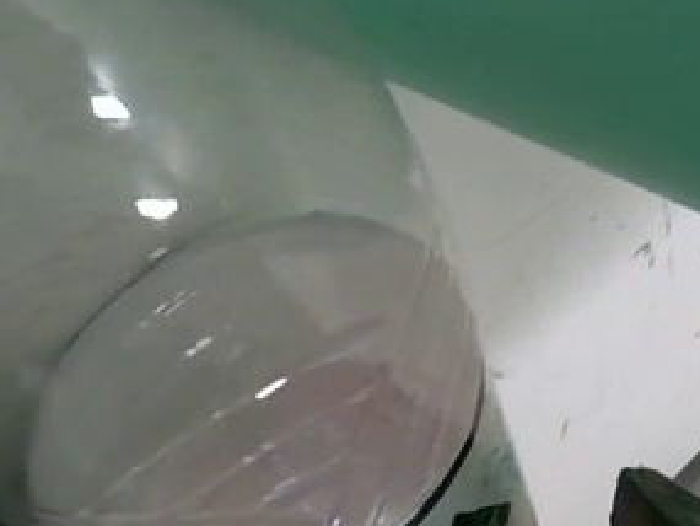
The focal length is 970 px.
> How far is point <89, 448> from where the picture was taken? [inches]
4.3 inches
> Say the depth of point <310, 333>. [inches]
4.4 inches
> Hey, which is nearer the camera, point <548, 514> or point <630, 507>?
point <630, 507>
> Which of point <291, 333> and point <477, 249> is at the front, depth-wise?
point <291, 333>
> What is the distance between the camera and point <561, 495>? [inches]
11.7 inches
> Between point <477, 249> and point <310, 333>, how far is it? [inches]
4.2 inches
